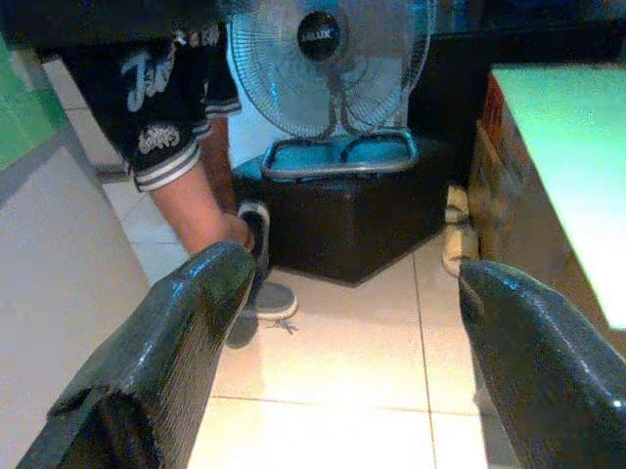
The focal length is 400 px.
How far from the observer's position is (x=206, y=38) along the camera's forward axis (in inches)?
24.35

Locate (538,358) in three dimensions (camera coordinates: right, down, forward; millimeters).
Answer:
(39, 22, 70)

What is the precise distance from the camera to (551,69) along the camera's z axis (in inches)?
29.13

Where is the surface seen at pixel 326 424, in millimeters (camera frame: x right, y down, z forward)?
(16, 385, 807)

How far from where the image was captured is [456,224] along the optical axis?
1150 mm

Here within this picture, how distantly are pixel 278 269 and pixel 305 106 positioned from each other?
45.7 centimetres

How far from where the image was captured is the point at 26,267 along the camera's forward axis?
0.48 meters

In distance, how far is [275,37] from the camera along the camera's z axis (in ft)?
2.75

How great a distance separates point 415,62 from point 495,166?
29.9 centimetres

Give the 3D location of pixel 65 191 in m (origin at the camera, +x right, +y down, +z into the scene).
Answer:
(-0.344, -0.059, 0.535)

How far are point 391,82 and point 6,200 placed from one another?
0.75 metres

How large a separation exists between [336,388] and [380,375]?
10.1 centimetres

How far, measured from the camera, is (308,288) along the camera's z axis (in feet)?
3.55

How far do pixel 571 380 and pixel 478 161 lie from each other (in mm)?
1093

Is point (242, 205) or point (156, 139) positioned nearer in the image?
point (156, 139)

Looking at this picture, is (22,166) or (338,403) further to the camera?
(338,403)

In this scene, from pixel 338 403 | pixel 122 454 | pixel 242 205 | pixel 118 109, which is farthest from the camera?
pixel 242 205

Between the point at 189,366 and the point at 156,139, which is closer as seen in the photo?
the point at 189,366

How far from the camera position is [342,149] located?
1038 millimetres

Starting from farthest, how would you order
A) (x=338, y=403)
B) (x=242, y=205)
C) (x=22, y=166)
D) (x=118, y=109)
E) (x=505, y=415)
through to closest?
(x=242, y=205) > (x=338, y=403) > (x=118, y=109) > (x=22, y=166) > (x=505, y=415)

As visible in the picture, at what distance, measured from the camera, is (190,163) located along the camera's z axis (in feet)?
2.01

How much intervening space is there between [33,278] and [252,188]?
0.56 metres

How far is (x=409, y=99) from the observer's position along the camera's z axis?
112.2 centimetres
